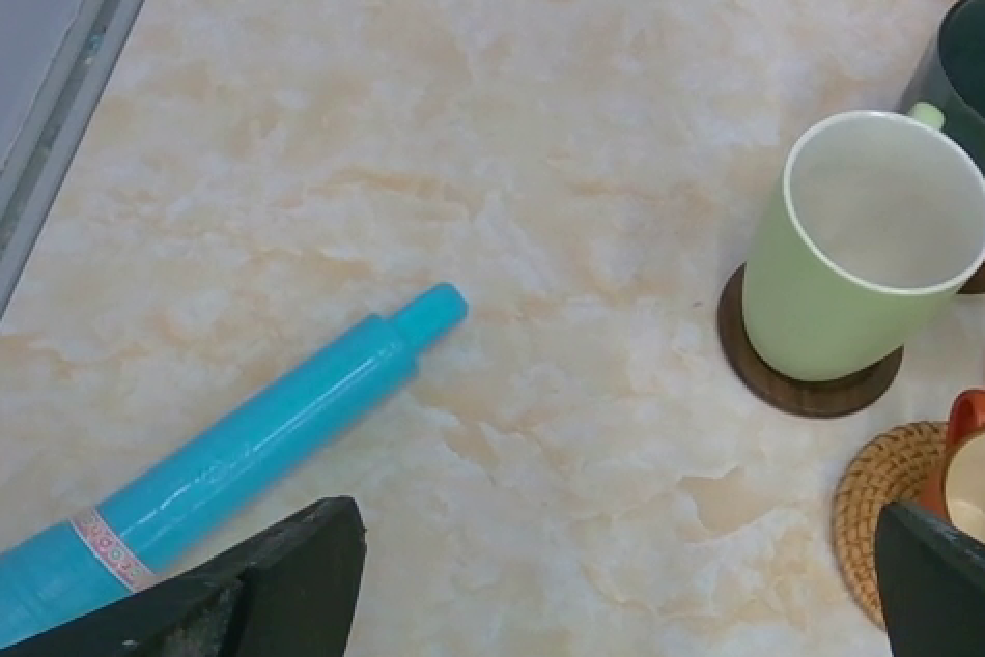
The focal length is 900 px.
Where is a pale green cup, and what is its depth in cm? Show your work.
Location: (874, 233)
Edge pixels: (752, 341), (951, 142)
Size in pixels = √((951 − 752)² + (341 − 142)²) = 281 px
True size ≈ 11.1 cm
Distance from the camera = focal length × true size / size in pixels = 900 × 11.1 / 281 = 35.6 cm
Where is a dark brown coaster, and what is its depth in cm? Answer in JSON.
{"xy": [832, 398], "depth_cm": 40.9}
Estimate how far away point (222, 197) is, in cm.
42.1
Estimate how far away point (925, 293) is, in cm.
31.3
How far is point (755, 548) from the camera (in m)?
0.39
